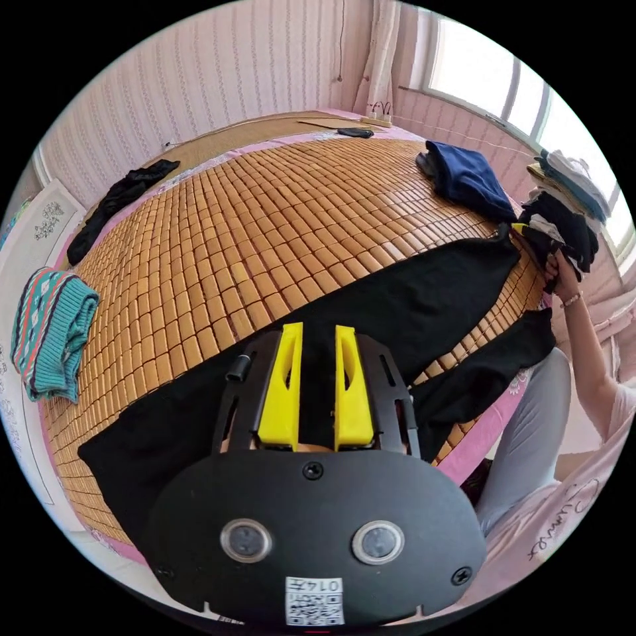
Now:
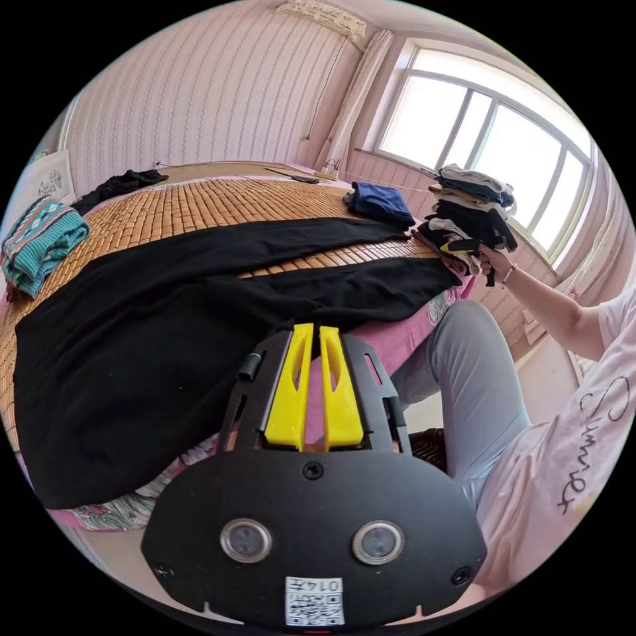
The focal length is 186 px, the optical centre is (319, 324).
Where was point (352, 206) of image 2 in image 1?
[442, 188]
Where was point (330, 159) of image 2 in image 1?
[376, 103]
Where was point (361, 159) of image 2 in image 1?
[410, 100]
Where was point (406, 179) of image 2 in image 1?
[470, 127]
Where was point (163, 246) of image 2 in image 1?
[211, 382]
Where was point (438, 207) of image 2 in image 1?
[537, 197]
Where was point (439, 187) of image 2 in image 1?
[541, 172]
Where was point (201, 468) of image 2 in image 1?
on the gripper
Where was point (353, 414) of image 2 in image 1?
moved
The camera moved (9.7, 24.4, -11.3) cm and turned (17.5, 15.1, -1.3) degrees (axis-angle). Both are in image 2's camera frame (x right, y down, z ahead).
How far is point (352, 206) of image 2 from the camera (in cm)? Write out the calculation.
Same point in image 1: (442, 188)
Lens distortion: too large to triangulate
Depth ~ 66.5 cm
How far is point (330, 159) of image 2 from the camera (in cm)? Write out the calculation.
Same point in image 1: (376, 103)
Lens distortion: too large to triangulate
Depth ~ 174.3 cm
